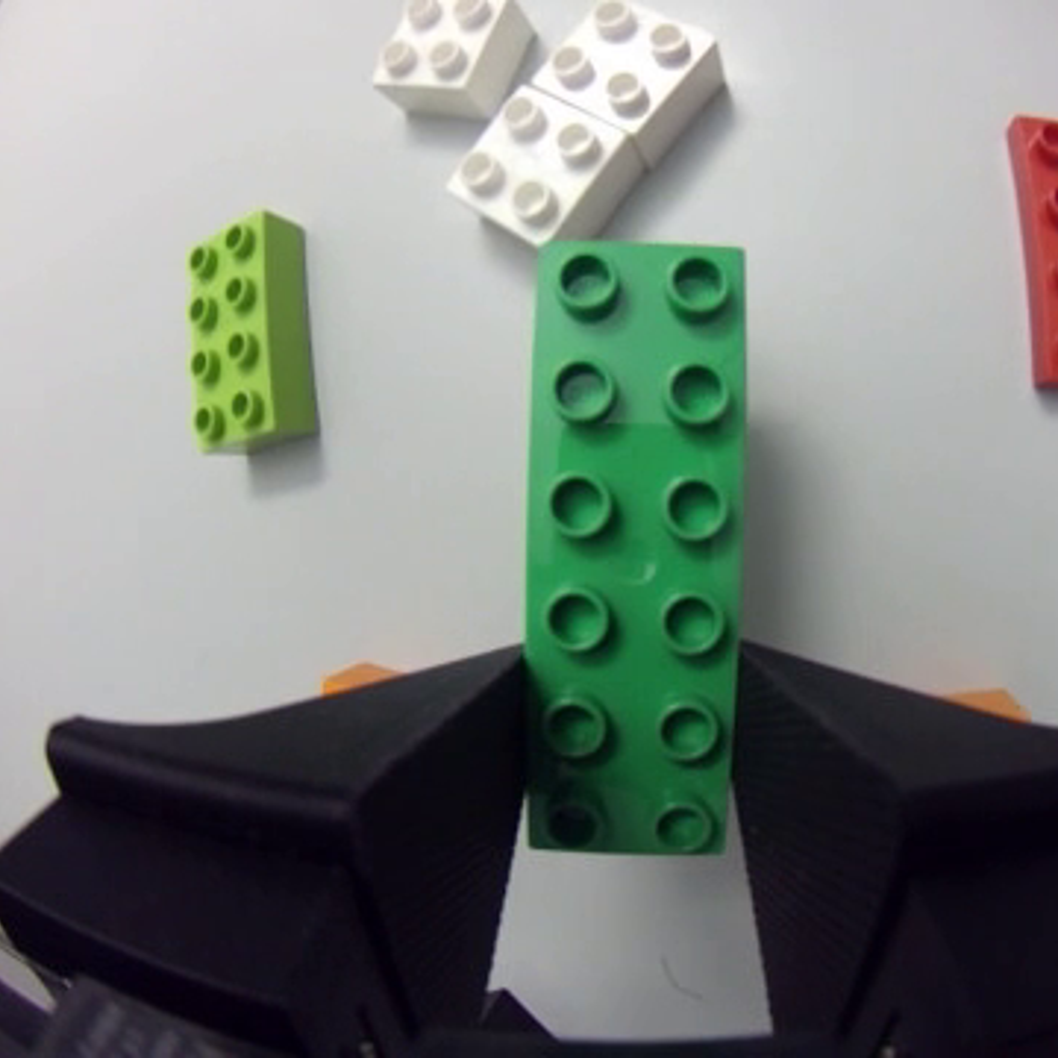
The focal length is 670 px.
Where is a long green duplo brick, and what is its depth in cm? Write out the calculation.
Pixel: (639, 351)
Endpoints: (526, 545), (738, 551)
Size in pixels = √((738 − 526)² + (551 − 545)²) = 212 px
True size ≈ 3.0 cm
Distance = focal length × true size ÷ size in pixels = 670 × 3.0 ÷ 212 = 9.5 cm
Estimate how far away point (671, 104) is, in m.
0.13
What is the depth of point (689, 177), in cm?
14.4
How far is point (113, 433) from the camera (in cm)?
19.6
